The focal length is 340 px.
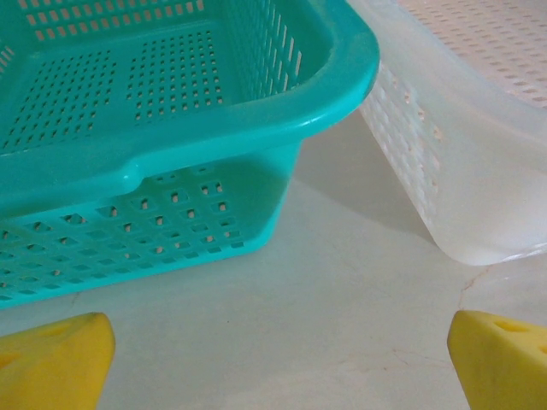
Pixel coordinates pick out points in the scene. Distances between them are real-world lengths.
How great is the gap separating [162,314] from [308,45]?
0.423ft

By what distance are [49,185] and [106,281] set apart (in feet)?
0.340

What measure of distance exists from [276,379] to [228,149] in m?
0.104

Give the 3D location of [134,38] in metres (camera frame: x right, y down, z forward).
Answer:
(-0.138, -0.165, 0.329)

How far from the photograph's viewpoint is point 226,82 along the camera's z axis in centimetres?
26.3

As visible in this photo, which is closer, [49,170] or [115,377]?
[49,170]

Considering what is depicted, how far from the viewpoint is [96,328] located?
0.088 meters

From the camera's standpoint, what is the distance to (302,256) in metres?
0.166

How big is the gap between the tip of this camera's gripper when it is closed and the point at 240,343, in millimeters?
58

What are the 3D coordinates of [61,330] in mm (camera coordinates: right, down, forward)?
(-52, 31, 82)

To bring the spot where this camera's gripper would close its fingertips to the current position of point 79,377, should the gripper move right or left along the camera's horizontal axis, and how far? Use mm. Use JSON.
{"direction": "left", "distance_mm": 49}

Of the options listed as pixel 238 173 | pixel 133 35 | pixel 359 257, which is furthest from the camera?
pixel 133 35

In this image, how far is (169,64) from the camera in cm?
29.2

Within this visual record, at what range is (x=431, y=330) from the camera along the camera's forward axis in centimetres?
13.8

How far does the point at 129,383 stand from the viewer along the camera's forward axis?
13.8 cm

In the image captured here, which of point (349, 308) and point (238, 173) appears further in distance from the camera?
point (349, 308)

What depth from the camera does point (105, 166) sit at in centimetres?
6.6

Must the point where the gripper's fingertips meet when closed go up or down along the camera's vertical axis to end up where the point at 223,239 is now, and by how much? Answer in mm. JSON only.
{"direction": "up", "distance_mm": 20}

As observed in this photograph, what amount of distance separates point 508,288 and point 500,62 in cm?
18.1

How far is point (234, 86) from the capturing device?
0.258 m

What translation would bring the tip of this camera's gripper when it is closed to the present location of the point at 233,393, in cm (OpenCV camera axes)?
(-1.7, 4.0, 3.8)

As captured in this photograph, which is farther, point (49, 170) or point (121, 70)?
point (121, 70)

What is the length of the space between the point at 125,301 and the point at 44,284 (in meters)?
0.035

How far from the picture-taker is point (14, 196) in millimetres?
66

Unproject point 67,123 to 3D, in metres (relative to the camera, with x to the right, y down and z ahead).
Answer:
(-0.157, -0.061, 0.252)

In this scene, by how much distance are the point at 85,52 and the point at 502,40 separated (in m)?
0.366

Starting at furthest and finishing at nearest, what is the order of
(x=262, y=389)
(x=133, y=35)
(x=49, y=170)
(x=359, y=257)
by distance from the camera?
(x=133, y=35) > (x=359, y=257) > (x=262, y=389) > (x=49, y=170)
